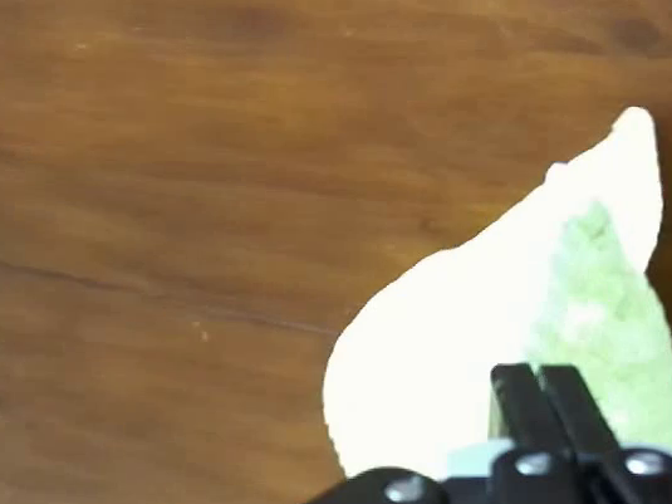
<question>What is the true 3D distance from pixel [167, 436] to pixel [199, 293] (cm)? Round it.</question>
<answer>About 9 cm</answer>
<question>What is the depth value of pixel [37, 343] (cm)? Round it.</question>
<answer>About 55 cm</answer>
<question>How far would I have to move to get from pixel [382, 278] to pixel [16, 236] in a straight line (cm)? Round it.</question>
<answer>About 23 cm</answer>
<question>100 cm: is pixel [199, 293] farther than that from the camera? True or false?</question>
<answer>False</answer>
